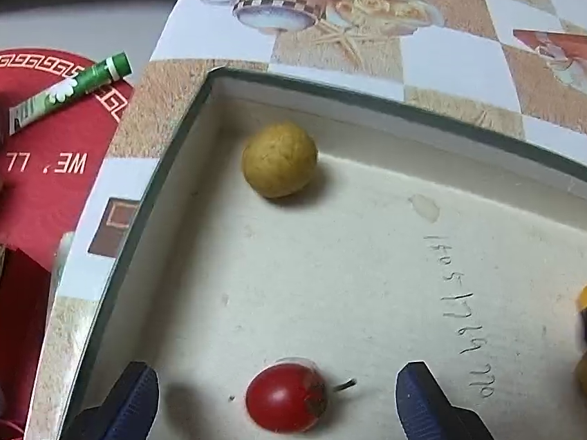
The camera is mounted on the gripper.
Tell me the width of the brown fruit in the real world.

2.7 cm

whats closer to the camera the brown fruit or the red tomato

the red tomato

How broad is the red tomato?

2.4 cm

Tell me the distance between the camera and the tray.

14.0 cm

